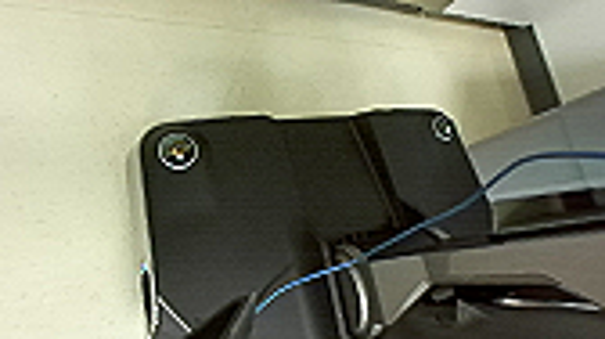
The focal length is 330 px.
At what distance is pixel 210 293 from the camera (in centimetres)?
42.8

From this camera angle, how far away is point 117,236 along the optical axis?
664mm

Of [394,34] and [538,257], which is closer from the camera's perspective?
[538,257]

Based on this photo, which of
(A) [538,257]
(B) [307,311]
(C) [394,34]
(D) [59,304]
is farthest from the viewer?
(C) [394,34]

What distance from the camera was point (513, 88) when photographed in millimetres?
1370

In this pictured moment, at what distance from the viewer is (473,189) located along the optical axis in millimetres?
679

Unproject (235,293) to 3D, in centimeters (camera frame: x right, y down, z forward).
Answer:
(-8.8, 16.5, 43.4)

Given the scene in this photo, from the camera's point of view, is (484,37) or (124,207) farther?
(484,37)

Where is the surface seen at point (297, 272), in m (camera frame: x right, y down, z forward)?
(-0.007, 0.146, 0.463)

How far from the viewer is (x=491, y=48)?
54.50 inches

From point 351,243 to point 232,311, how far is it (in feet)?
1.420

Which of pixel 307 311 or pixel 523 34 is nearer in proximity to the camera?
pixel 307 311

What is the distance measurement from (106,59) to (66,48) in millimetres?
79

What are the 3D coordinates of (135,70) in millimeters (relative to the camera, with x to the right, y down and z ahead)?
(-394, -234, 769)

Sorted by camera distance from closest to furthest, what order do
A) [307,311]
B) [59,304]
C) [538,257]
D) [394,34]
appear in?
1. [538,257]
2. [307,311]
3. [59,304]
4. [394,34]

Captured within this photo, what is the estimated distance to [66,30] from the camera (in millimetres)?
735

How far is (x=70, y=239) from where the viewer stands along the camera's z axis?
635 millimetres

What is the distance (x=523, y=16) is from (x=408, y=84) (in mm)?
614

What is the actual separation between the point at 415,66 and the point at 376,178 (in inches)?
27.85

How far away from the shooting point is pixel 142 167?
452 mm

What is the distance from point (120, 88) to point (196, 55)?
0.202 meters

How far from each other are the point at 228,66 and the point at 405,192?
567 mm

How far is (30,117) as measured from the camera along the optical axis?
2.185ft
